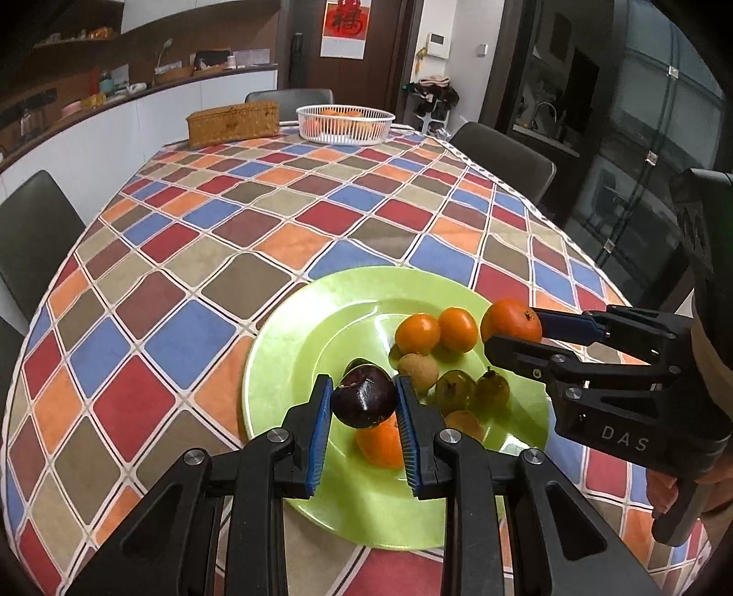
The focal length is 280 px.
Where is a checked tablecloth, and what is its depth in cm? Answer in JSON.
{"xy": [257, 220], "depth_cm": 32.1}
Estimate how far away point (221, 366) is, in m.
0.187
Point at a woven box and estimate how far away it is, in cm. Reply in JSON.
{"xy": [232, 123], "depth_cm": 54.8}
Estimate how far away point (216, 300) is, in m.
0.228
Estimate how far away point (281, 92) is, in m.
0.820
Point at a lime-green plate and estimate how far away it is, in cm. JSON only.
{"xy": [293, 349], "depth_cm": 18.9}
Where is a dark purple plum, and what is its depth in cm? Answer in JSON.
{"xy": [364, 400], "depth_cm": 10.3}
